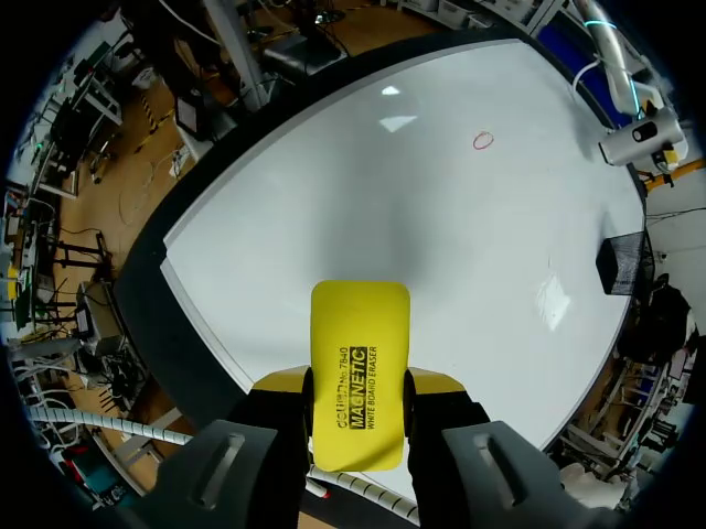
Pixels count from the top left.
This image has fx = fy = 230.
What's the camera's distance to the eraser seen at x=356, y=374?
91 mm.
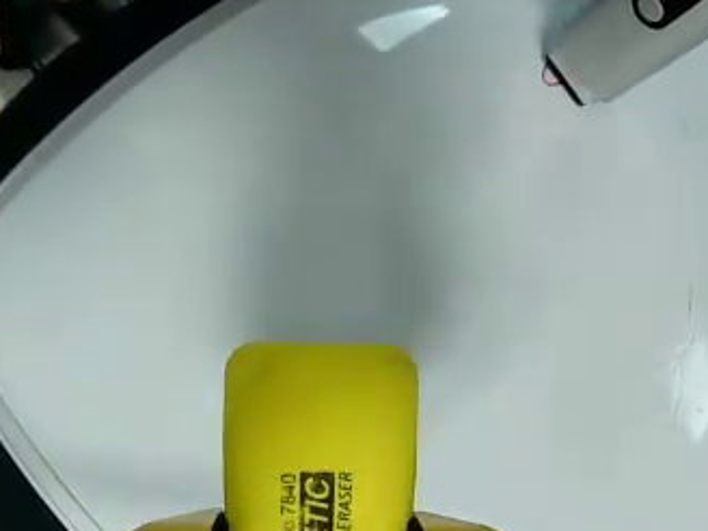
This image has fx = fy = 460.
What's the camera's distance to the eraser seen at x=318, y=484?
92 mm.
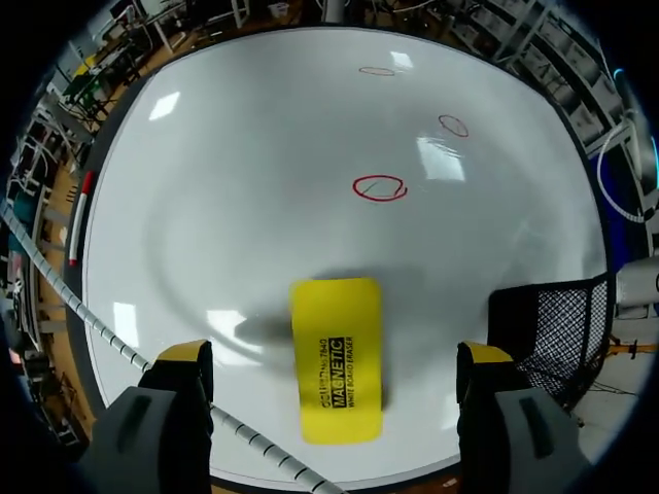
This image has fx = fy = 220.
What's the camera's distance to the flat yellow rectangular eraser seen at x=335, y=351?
108 mm.
